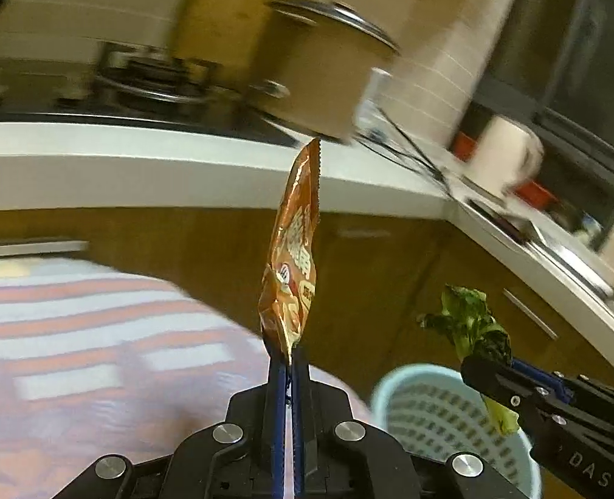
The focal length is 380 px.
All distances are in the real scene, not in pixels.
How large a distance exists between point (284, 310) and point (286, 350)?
0.047ft

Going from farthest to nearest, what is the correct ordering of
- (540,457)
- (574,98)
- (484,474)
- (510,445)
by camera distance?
(574,98) → (510,445) → (540,457) → (484,474)

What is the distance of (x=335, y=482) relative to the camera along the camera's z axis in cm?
6.8

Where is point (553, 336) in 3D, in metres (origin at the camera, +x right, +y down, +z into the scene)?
(0.470, 0.157, 0.585)

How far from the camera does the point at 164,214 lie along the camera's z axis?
36.4 cm

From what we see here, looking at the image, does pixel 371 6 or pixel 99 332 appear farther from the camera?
pixel 371 6

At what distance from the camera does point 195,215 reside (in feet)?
1.284

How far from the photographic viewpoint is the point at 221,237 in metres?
0.437

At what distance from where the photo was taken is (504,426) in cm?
16.7

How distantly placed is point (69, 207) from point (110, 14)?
61.8 centimetres

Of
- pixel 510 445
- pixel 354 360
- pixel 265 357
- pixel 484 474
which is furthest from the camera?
pixel 354 360

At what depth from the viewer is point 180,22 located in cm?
70.6

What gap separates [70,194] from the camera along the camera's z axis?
0.891ft

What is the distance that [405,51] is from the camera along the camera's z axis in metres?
1.137

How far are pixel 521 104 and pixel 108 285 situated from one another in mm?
1397

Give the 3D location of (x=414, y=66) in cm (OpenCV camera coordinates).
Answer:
(36.7, -61.8, 112.0)

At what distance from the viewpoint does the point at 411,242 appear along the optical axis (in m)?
0.736

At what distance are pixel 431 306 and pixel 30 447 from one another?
0.765 meters

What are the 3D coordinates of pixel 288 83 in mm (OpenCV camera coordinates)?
(-29, -285, 599)

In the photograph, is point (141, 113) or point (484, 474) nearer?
point (484, 474)

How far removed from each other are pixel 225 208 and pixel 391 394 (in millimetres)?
306

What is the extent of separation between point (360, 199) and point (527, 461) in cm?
44.8

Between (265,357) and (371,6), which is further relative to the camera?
(371,6)
